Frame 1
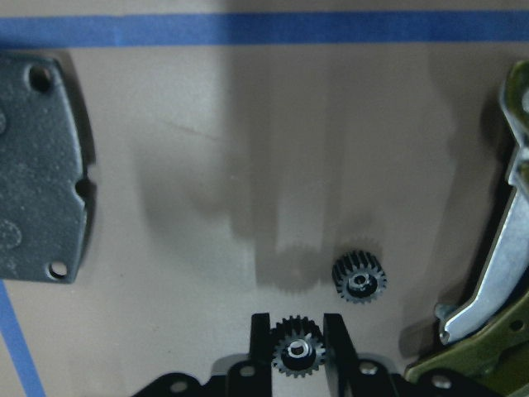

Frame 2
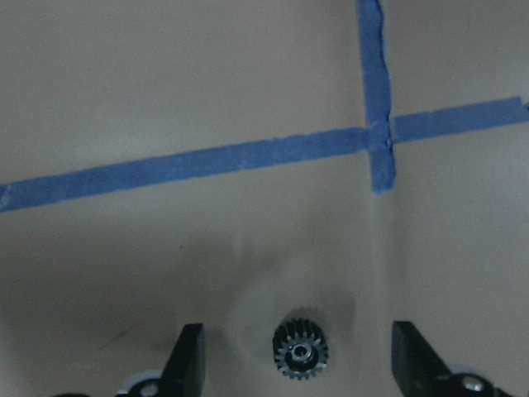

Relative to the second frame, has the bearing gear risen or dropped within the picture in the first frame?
risen

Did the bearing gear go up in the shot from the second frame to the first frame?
yes

